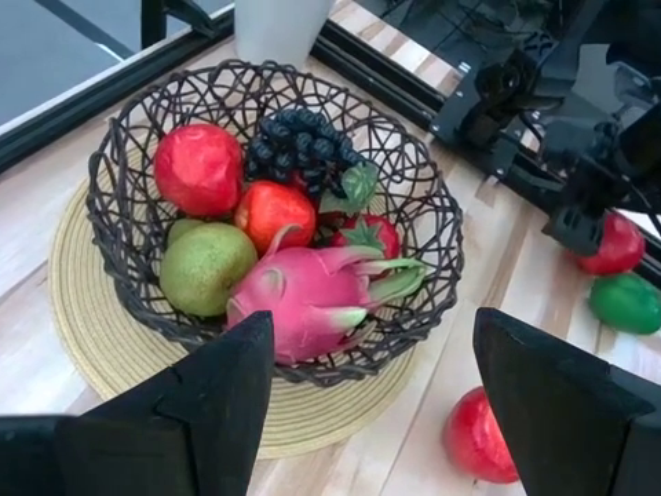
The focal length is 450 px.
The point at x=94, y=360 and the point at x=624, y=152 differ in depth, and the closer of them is the point at x=94, y=360.
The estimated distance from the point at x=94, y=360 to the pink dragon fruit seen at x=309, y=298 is 19 cm.
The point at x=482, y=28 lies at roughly 241 cm from the camera.
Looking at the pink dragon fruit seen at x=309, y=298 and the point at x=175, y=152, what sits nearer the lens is the pink dragon fruit seen at x=309, y=298.
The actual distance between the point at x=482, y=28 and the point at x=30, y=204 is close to 256 cm.
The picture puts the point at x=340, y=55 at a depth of 65 cm.
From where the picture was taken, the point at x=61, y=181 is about 43 cm away.
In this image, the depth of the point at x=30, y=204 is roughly 41 cm.
